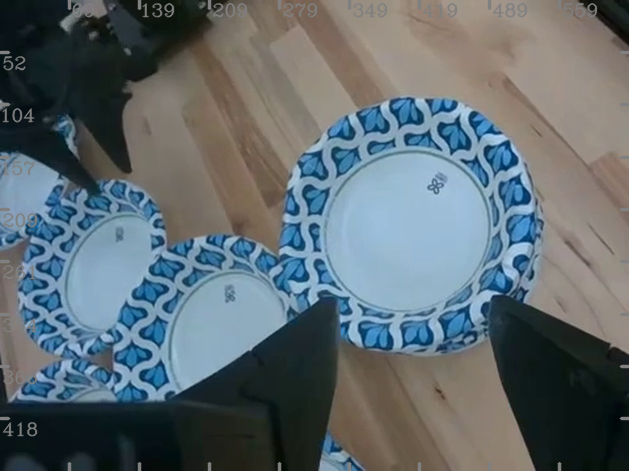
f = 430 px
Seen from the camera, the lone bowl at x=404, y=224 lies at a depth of 0.342 m.
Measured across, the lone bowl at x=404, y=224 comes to 0.183 m.
